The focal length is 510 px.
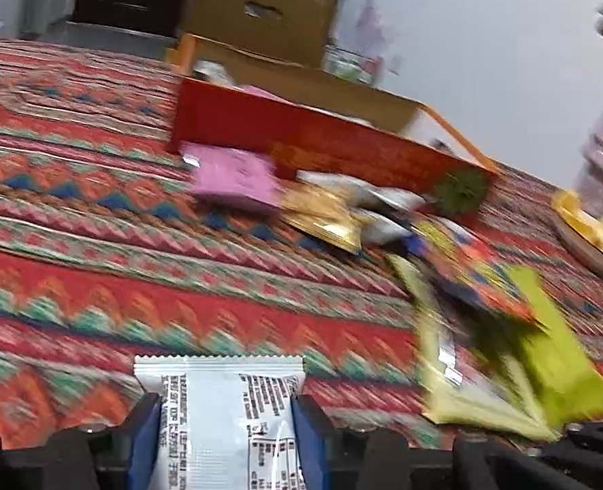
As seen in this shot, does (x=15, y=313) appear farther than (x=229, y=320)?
No

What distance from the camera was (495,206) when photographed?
0.627 meters

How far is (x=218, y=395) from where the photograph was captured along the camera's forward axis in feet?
0.454

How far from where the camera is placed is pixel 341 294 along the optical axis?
33.2 centimetres

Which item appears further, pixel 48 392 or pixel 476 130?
pixel 476 130

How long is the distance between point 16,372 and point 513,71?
1.419 metres

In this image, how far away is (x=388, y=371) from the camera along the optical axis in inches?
11.05

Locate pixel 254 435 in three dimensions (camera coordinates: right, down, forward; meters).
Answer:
(-0.012, 0.051, 0.129)

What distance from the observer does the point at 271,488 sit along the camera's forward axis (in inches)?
4.66

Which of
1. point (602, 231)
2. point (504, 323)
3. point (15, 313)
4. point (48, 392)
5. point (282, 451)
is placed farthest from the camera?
point (602, 231)

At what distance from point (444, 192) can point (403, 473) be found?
1.416ft

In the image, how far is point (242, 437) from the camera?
12.8 cm

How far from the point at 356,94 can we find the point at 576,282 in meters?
0.360

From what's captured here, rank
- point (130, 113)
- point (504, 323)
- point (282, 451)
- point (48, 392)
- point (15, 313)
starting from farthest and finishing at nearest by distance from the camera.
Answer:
1. point (130, 113)
2. point (504, 323)
3. point (15, 313)
4. point (48, 392)
5. point (282, 451)

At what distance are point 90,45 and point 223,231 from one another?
386.8 cm

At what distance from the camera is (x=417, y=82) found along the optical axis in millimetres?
1806

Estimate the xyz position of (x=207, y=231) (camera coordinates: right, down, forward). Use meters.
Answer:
(-0.063, -0.009, 0.340)

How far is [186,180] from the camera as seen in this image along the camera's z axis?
1.292ft

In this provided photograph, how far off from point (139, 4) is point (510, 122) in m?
4.044

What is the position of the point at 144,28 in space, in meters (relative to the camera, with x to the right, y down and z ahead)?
(-1.410, -2.065, 4.337)

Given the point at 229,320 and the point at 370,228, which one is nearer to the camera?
the point at 229,320

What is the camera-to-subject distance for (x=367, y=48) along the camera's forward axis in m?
2.305
